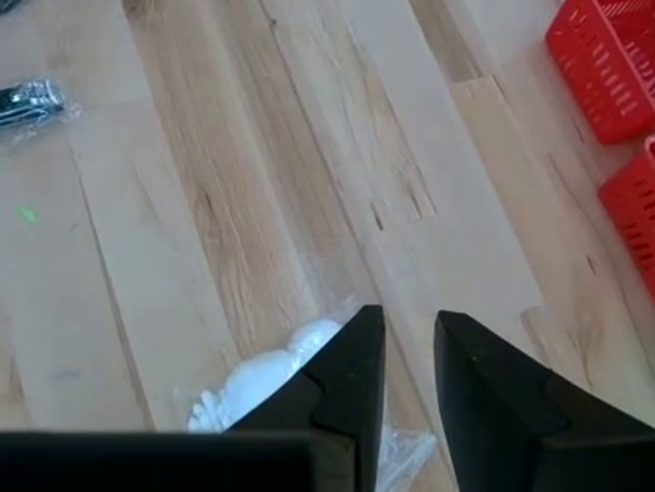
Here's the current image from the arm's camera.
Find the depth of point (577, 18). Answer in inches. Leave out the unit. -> 12.8
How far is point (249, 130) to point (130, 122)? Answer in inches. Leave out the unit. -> 2.3
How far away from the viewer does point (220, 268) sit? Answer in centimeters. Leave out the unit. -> 26.0
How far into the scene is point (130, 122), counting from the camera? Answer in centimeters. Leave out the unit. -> 27.0
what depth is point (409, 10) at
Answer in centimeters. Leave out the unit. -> 33.8
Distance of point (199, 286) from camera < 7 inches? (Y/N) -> N
